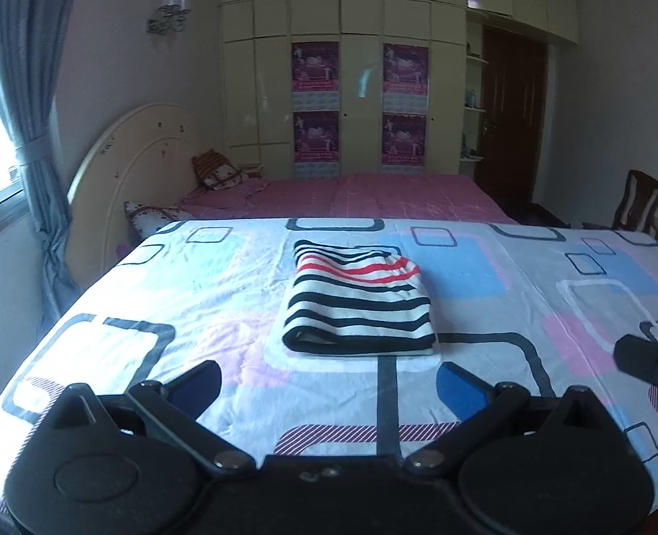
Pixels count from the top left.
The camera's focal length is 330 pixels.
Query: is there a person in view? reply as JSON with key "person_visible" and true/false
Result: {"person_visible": false}
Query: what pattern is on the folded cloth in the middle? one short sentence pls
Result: It has black and white stripes with some red ones.
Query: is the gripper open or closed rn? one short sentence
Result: The gripper is open.
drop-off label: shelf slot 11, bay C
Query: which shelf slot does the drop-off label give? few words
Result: shelf slot 11
Query: The sheet-covered table at x=160, y=295 vs the point at x=160, y=186: is the first one nearer the camera? True or false?
Result: True.
